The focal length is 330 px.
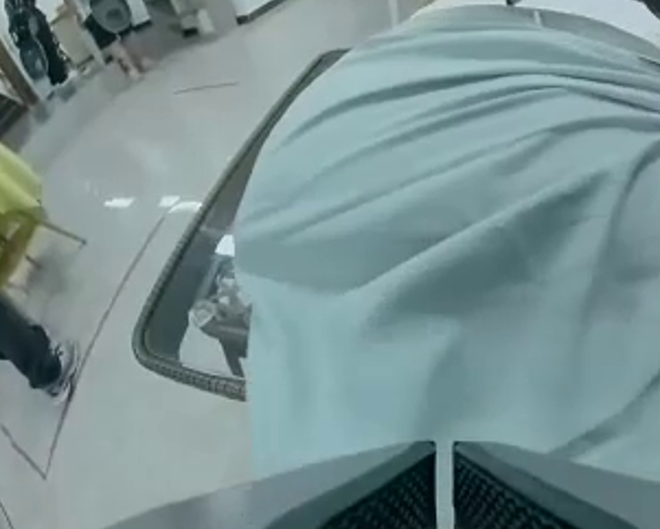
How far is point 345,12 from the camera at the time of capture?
2787mm

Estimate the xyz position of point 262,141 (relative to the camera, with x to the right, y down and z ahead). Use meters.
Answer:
(-0.106, -0.179, 0.501)

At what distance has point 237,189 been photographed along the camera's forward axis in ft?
1.496

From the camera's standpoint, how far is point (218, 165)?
176.3 cm

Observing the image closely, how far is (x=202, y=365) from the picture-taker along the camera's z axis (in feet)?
1.057

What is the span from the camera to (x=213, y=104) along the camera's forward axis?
2.234 m

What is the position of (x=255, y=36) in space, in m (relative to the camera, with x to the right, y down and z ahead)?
(-0.822, -2.095, 2.920)

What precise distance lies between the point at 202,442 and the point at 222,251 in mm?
874

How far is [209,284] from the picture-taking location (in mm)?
382

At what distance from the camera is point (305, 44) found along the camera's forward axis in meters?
2.453

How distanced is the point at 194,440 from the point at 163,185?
1.328 m

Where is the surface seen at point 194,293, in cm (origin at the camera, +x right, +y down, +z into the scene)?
(-15.1, 3.0, 38.1)

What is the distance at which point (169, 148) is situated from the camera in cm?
205.4

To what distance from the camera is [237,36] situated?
3.060 meters
